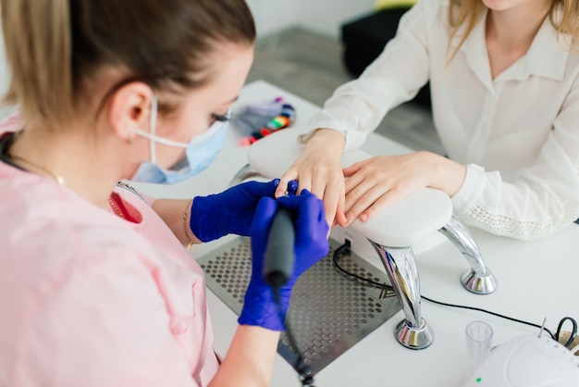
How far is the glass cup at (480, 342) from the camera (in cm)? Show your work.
Edge pixels: (477, 320), (477, 363)
True size ≈ 6.1 cm
Size in pixels = 363 - 320 = 43 px
Focal length ≈ 540 px
Depth = focal length * true size / size in pixels = 540 * 6.1 / 43 = 76.6 cm
